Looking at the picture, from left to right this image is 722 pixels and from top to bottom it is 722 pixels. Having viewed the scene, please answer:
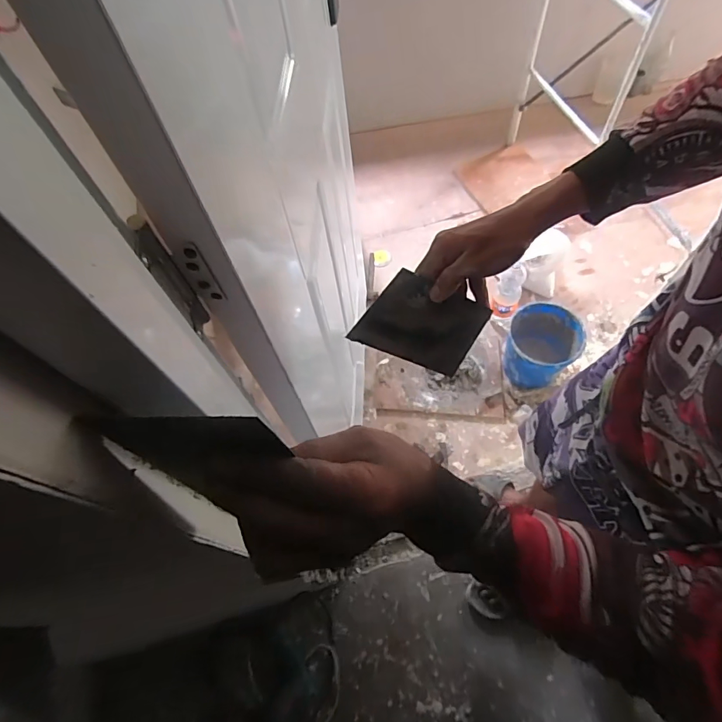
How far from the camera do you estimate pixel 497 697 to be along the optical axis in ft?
3.514

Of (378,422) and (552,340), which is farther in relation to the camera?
(552,340)

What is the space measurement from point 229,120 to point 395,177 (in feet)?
3.225

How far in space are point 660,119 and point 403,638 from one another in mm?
1172

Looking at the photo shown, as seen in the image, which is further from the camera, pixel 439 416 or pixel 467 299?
pixel 439 416

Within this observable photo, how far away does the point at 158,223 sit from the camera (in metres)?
0.277

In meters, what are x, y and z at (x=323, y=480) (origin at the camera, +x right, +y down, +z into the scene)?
(-0.021, 0.066, 0.242)

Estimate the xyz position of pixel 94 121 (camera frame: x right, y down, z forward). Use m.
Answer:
(-0.131, -0.118, 0.216)

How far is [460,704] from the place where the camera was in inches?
41.75

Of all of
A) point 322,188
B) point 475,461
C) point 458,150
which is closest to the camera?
point 475,461

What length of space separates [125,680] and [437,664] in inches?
31.56

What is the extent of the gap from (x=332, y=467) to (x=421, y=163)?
2437mm

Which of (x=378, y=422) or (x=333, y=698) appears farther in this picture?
(x=378, y=422)

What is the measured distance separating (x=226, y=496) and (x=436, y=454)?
4.711ft

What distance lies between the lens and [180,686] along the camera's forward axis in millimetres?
1159

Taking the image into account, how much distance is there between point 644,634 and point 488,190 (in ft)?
7.416

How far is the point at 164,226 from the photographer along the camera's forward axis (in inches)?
11.02

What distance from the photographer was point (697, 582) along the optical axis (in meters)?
0.285

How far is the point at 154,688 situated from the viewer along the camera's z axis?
113.9 cm

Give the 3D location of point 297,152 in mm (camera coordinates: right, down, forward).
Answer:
(-261, -862, 1815)

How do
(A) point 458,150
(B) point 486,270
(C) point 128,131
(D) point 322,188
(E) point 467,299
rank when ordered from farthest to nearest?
1. (A) point 458,150
2. (D) point 322,188
3. (E) point 467,299
4. (B) point 486,270
5. (C) point 128,131

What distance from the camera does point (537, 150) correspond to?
7.697ft

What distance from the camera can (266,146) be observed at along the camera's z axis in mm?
1741
